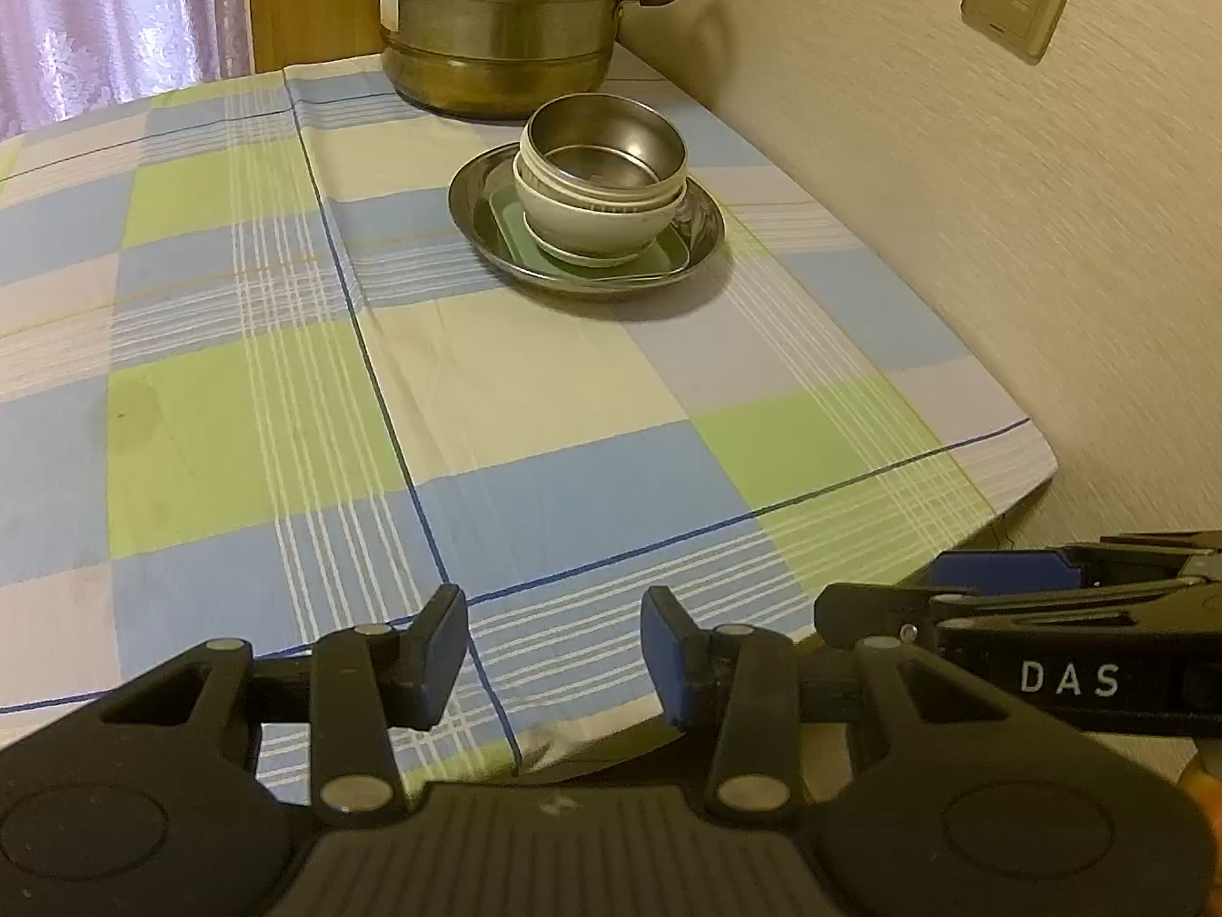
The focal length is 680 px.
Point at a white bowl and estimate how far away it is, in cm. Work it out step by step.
Position in the image: (581, 230)
Opposite edges: (522, 202), (664, 228)
Apparent span = sqrt((664 - 522)^2 + (228 - 202)^2) = 144 px
Actual span: about 10.3 cm
Depth = focal length * actual span / apparent span = 680 * 10.3 / 144 = 48.6 cm
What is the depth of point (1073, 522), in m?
0.449
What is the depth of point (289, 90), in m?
0.677
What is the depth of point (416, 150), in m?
0.603
